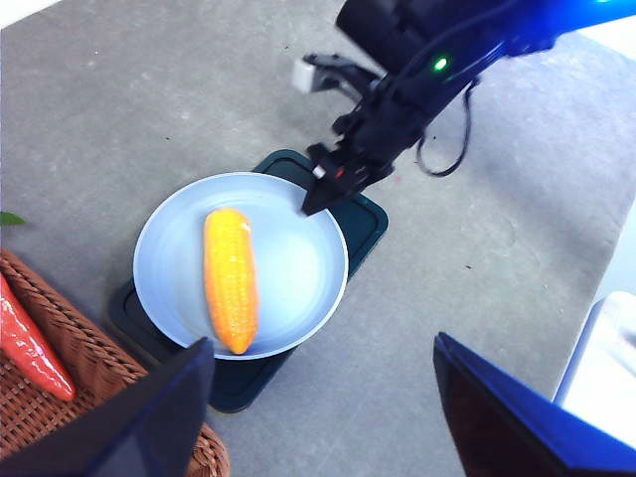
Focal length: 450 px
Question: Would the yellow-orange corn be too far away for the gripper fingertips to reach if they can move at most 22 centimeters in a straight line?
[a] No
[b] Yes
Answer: b

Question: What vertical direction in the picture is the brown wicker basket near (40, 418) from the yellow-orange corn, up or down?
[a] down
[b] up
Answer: a

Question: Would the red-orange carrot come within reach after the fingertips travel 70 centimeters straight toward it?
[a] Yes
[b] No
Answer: a

